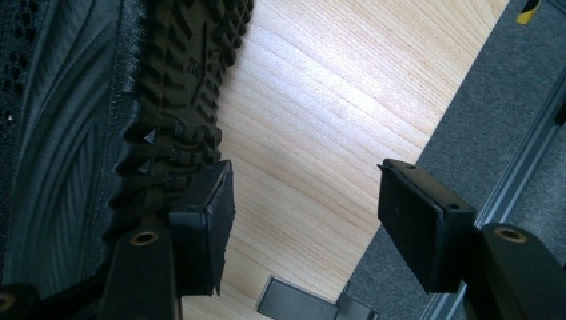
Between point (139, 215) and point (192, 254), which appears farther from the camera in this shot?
point (139, 215)

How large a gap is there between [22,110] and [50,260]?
4.5 centimetres

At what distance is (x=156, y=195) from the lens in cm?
9.8

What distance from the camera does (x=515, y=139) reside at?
943 millimetres

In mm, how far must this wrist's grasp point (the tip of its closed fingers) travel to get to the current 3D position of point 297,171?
64

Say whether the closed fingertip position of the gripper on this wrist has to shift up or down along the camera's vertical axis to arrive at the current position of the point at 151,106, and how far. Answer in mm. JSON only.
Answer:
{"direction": "up", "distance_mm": 24}

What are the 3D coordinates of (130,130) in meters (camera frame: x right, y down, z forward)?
(-0.043, -0.008, 0.082)

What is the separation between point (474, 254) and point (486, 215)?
3.455 ft

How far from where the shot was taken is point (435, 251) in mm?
70

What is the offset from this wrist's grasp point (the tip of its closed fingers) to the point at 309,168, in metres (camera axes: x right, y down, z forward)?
(0.007, -0.001, 0.065)

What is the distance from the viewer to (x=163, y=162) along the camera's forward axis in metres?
0.101

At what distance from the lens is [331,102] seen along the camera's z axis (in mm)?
181

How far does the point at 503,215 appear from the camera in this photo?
922mm

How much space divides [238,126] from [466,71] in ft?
0.515

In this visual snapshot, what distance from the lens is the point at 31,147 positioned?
0.275 ft

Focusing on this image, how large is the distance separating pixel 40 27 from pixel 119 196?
0.057m

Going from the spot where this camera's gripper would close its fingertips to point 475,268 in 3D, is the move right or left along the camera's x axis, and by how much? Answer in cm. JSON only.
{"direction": "right", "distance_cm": 3.6}

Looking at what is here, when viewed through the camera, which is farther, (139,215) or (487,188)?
(487,188)

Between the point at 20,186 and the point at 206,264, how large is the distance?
6.3 cm

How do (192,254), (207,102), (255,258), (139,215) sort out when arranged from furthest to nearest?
1. (255,258)
2. (207,102)
3. (139,215)
4. (192,254)

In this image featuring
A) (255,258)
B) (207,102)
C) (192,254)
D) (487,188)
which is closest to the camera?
(192,254)

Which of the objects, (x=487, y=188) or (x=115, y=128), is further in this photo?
(x=487, y=188)

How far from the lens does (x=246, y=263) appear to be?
16.9 centimetres

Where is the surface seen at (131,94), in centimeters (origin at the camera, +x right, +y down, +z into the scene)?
(-4.4, -1.9, 8.3)

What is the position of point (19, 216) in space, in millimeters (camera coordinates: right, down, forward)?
(-77, 17, 84)

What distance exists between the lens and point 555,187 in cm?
94.9

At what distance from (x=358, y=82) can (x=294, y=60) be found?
4.3cm
